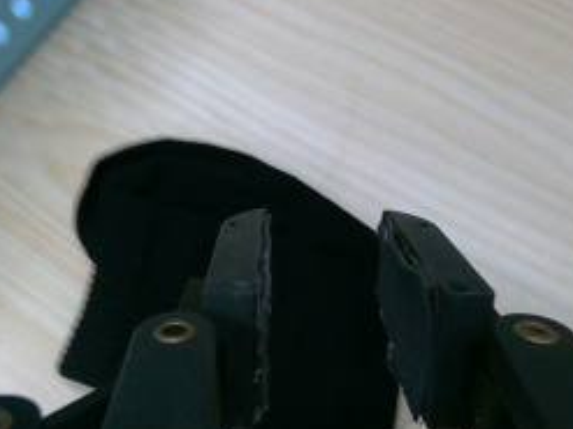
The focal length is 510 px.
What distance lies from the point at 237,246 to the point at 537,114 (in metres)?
0.178

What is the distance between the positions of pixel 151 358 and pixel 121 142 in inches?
6.57

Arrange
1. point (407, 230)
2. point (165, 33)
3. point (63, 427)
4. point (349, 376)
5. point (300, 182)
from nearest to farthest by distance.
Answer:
1. point (63, 427)
2. point (407, 230)
3. point (349, 376)
4. point (300, 182)
5. point (165, 33)

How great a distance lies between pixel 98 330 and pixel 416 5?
0.197m

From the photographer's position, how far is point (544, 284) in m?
0.195

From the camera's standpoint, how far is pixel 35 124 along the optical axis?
218 mm

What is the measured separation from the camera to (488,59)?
225 millimetres

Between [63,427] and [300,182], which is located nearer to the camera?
[63,427]

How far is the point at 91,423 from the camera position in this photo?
63 mm

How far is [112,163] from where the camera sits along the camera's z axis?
211 millimetres

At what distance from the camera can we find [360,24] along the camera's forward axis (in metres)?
0.231

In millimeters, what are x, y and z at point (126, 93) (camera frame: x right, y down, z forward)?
(-71, -53, 222)

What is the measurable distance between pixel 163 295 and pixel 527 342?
0.494ft

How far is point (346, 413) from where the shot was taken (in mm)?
180

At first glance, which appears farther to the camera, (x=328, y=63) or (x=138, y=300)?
(x=328, y=63)

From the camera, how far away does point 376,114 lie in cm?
21.7

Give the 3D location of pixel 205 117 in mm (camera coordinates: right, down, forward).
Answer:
(-35, -42, 218)

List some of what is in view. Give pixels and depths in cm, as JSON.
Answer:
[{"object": "sock", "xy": [172, 221], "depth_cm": 20.3}]
